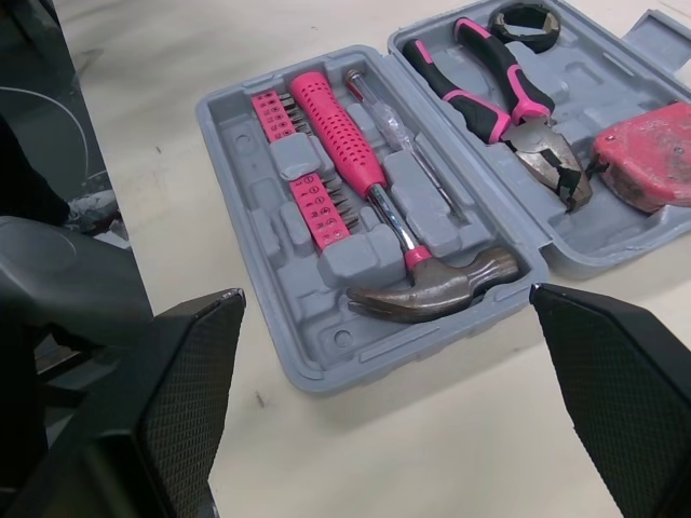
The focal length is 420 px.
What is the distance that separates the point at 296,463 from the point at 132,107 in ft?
0.875

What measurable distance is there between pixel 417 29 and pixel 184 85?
0.553 ft

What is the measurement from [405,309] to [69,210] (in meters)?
1.178

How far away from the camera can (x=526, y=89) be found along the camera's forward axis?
232mm

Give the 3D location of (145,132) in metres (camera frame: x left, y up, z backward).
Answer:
(0.135, 0.087, -0.283)

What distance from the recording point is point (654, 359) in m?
0.062

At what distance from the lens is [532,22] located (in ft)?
0.914

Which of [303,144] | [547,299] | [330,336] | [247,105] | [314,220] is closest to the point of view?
[547,299]

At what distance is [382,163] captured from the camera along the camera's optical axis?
22.3 centimetres

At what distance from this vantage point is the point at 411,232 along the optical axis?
0.200m

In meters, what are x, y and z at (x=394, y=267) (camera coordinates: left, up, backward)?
(-0.022, -0.002, -0.191)

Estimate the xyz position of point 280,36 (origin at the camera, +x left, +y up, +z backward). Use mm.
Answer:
(51, 174, -325)

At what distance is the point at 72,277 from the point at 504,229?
32.4cm

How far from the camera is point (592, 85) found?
0.792 ft

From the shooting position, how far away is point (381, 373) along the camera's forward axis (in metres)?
0.165

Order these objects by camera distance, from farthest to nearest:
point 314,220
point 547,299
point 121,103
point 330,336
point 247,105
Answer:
point 121,103 > point 247,105 > point 314,220 > point 330,336 > point 547,299

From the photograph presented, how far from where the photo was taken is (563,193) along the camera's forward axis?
0.649ft

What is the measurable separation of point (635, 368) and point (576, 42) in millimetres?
269

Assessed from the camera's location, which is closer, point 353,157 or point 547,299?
point 547,299

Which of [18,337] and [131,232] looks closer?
[131,232]

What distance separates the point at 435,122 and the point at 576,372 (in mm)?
175

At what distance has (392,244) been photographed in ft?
0.638

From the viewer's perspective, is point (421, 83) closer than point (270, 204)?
No
